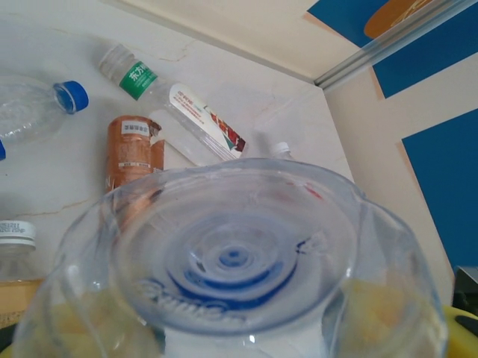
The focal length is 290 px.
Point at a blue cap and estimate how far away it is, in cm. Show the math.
Location: (72, 96)
Edge pixels: (58, 101), (85, 90)
Span in pixels = sqrt((85 - 58)**2 + (101 - 90)**2) = 29 px
Real span ~ 2.7 cm
Depth = focal length * real span / span in pixels = 290 * 2.7 / 29 = 27.0 cm
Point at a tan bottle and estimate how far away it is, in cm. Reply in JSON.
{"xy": [20, 281], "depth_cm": 19.6}
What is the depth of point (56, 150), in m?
0.295
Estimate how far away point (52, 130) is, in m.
0.288
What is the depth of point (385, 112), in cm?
73.6
